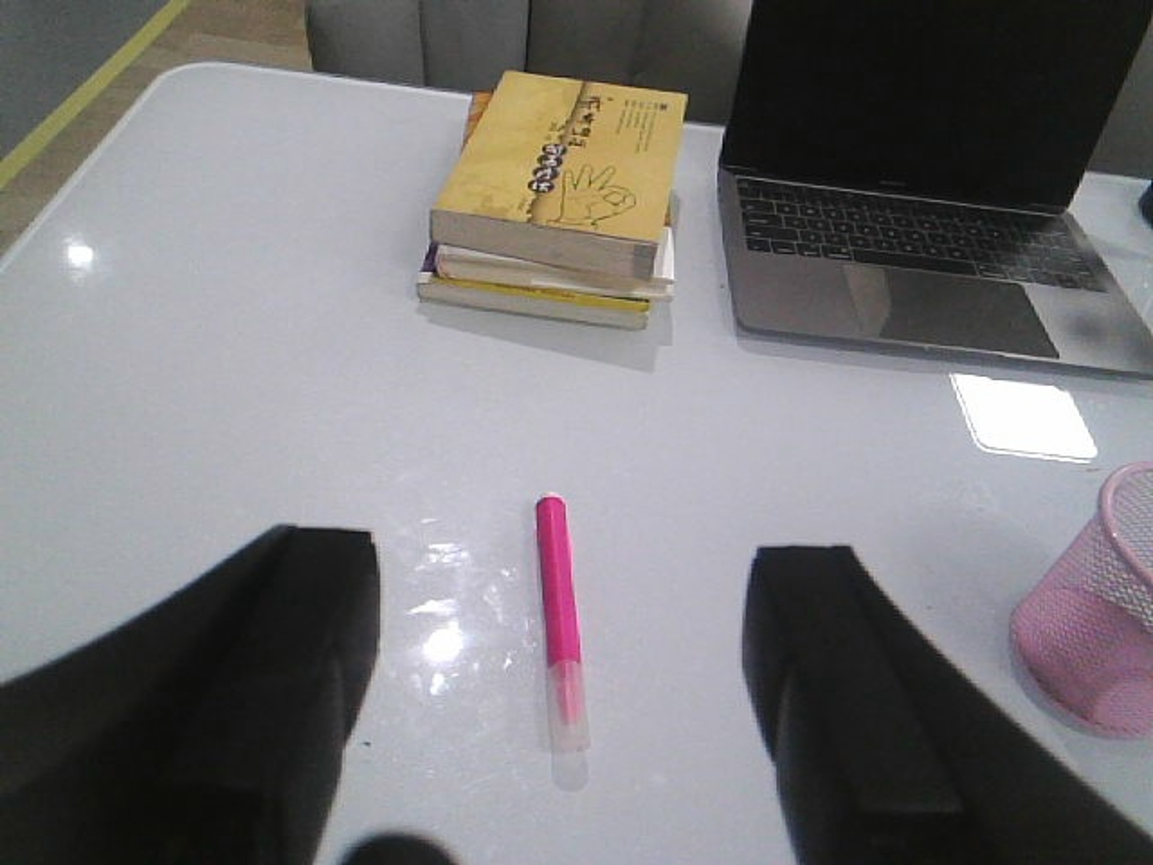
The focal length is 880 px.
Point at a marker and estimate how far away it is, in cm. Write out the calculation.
Position in the image: (562, 631)
Edge pixels: (547, 494), (571, 751)
Size in pixels = √((571 − 547)² + (751 − 494)²) = 258 px
True size ≈ 12.7 cm
Distance = focal length × true size ÷ size in pixels = 880 × 12.7 ÷ 258 = 43.3 cm
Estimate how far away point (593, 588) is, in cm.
44.0
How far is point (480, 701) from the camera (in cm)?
39.1
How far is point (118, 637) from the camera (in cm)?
8.2
